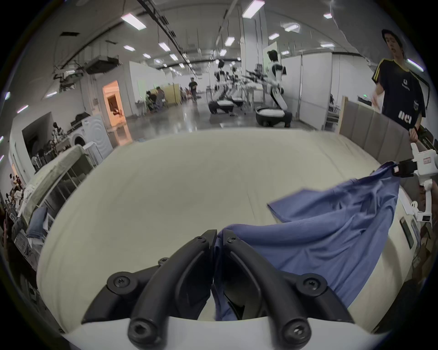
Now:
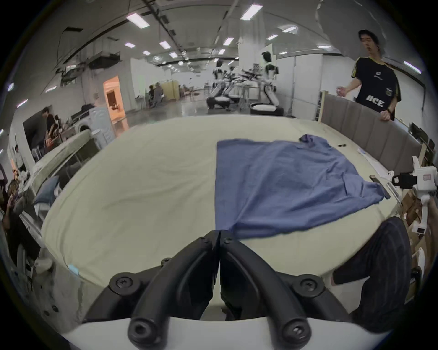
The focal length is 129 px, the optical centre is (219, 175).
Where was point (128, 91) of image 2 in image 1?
[128, 96]
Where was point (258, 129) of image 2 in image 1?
[276, 155]
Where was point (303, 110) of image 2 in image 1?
[313, 114]
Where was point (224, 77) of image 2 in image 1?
[226, 79]
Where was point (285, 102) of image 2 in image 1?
[292, 105]
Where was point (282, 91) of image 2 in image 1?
[289, 92]
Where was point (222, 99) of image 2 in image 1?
[225, 102]
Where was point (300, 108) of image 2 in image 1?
[309, 112]
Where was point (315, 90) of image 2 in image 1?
[325, 92]
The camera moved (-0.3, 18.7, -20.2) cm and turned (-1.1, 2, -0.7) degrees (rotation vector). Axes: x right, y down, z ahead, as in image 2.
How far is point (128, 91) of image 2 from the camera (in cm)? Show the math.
Same point in image 1: (128, 96)
Lens distortion: too large to triangulate
Depth by eye: about 458.0 cm
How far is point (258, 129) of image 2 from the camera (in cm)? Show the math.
Same point in image 1: (276, 155)
Lens distortion: too large to triangulate
Depth by eye: about 74.5 cm
